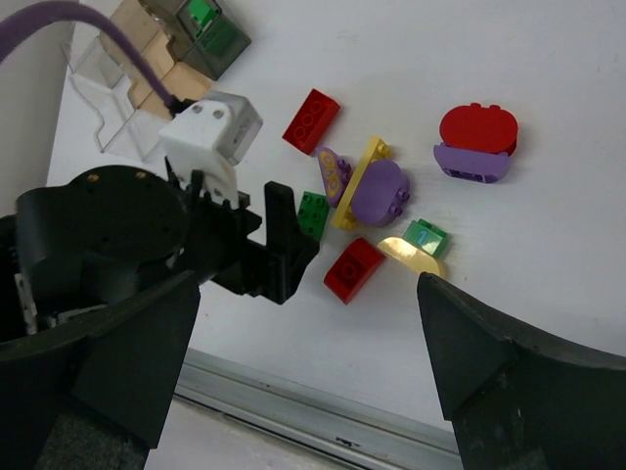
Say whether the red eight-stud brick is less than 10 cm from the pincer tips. nope
